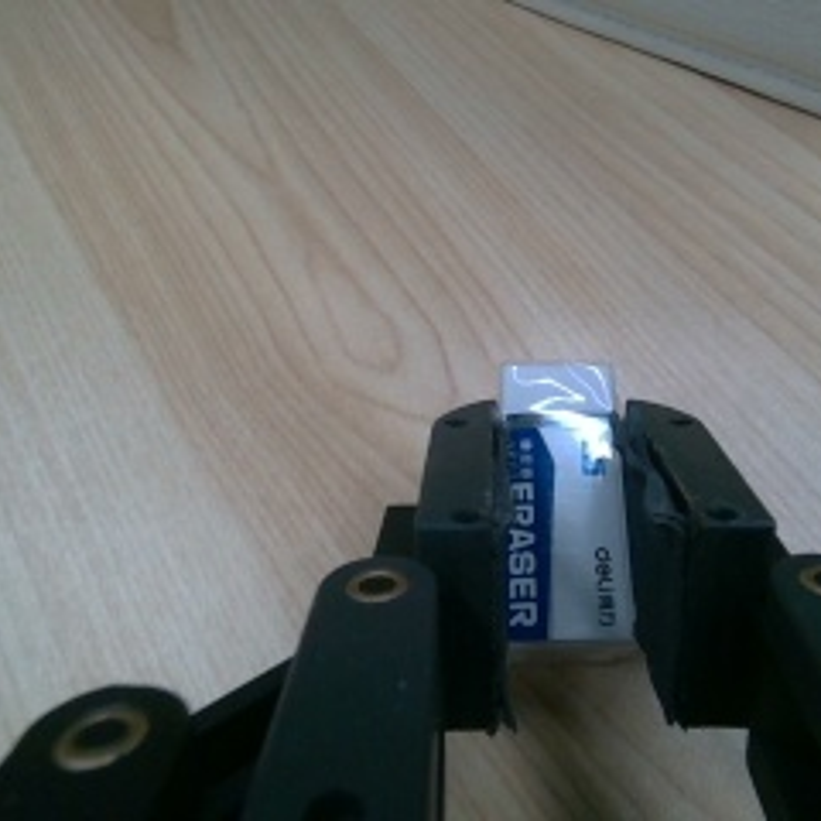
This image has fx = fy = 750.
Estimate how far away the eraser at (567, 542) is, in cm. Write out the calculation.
Actual size ≈ 3.4 cm
Edges: (562, 362), (570, 643)
Apparent size = √((570 − 562)² + (643 − 362)²) = 281 px
Distance = focal length × actual size ÷ apparent size = 750 × 3.4 ÷ 281 = 9.1 cm
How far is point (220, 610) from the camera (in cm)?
10.6
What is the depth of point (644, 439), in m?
0.085
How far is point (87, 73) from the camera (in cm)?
16.5
